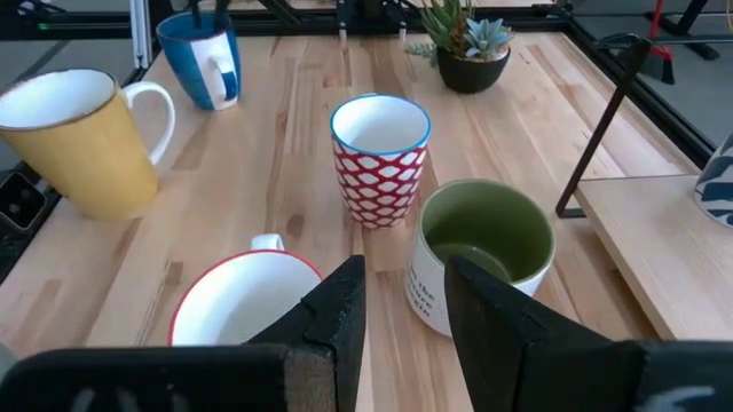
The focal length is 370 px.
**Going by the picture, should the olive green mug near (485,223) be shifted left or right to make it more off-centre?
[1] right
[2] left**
[1] right

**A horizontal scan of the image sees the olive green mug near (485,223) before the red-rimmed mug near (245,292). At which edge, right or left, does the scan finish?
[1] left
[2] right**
[1] left

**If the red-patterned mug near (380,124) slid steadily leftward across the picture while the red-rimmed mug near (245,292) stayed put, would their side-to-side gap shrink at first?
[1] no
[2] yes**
[2] yes

